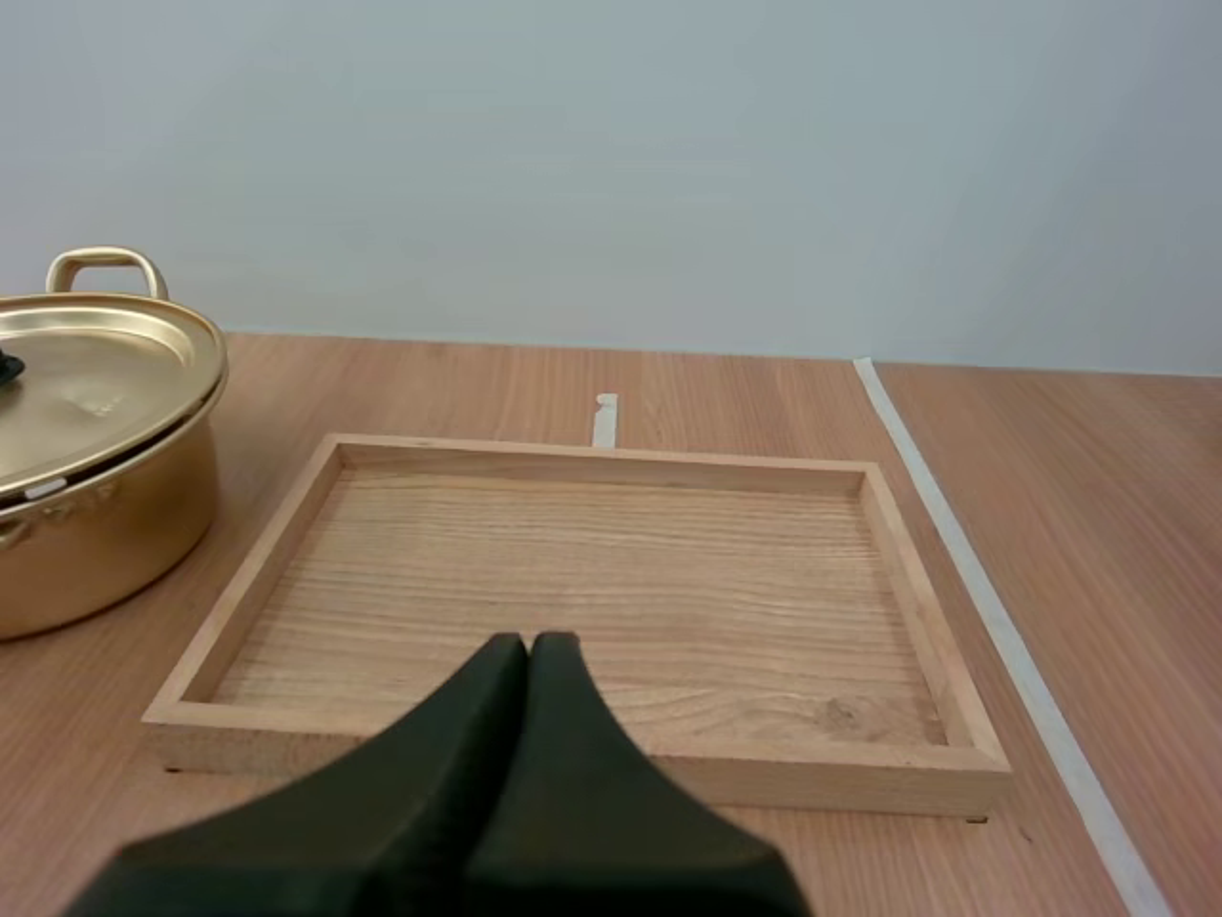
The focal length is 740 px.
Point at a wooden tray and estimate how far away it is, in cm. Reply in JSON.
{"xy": [749, 600], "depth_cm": 29.3}
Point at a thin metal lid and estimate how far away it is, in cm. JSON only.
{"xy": [121, 367], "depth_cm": 30.1}
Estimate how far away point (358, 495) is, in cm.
33.6
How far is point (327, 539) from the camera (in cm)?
31.2
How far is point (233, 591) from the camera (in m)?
0.27
